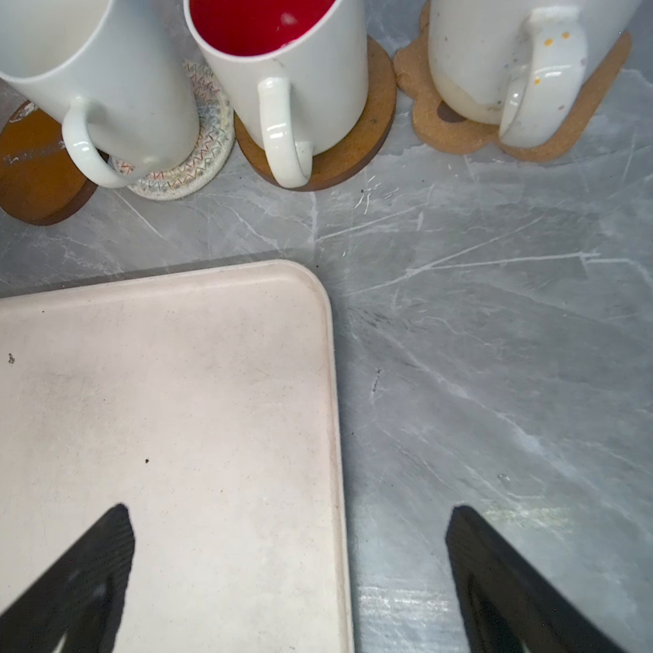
**Question:** What's the lateral misalignment of the mug at (x=85, y=55) relative to the jaws in mm? Digits only. Count right as positive.
**Answer:** -94

**Question:** Is the cork paw-shaped coaster at (x=455, y=134) still farther away than 90 millimetres along the line the tool tip is pointing? (Y/N)
**Answer:** Y

**Question:** Relative to the gripper's current aim, how far over and up or down is the cork paw-shaped coaster at (x=455, y=134) in mm? Digits only. Positive means right and up.
**Answer:** [99, 79]

**Question:** would 300 millimetres of forward travel leave the gripper short of the mug at (x=85, y=55)
(Y/N)
**Answer:** N

**Question:** My camera shows the mug at (x=85, y=55); should I move up or down in this frame to point straight at it?
**Answer:** up

